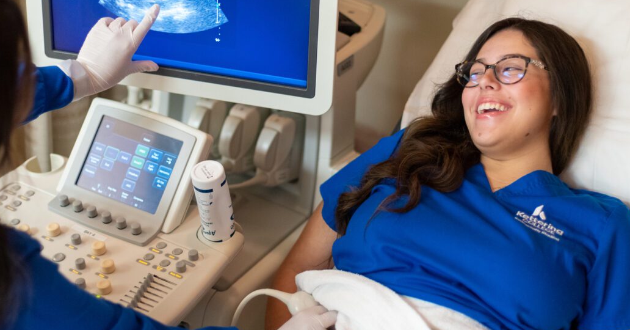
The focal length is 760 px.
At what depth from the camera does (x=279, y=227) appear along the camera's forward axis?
172 centimetres

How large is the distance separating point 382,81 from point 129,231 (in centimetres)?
102

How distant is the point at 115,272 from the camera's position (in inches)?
52.3

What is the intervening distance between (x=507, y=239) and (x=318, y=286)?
0.34 meters

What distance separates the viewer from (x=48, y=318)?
91 centimetres

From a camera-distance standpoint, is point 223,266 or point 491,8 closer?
point 223,266

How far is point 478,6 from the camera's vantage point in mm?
1647

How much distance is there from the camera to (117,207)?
4.80ft

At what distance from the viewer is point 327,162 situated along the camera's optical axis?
1.69 m

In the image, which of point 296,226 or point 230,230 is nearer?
point 230,230

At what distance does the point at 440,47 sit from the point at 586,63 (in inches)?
26.7

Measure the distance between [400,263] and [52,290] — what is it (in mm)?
624

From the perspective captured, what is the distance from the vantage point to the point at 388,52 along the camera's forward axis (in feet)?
7.05

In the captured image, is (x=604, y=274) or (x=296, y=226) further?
(x=296, y=226)

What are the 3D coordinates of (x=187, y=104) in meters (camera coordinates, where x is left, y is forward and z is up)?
(0.30, 1.79, 0.14)

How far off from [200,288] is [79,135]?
1.44ft

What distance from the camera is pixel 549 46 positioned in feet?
4.45

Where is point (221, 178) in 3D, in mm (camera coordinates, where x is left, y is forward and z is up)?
(163, 1324, -24)

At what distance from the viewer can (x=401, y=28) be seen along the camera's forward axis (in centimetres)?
210

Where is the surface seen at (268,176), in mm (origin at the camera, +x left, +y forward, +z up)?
(104, 1708, -25)

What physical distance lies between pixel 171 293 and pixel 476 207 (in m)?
0.55
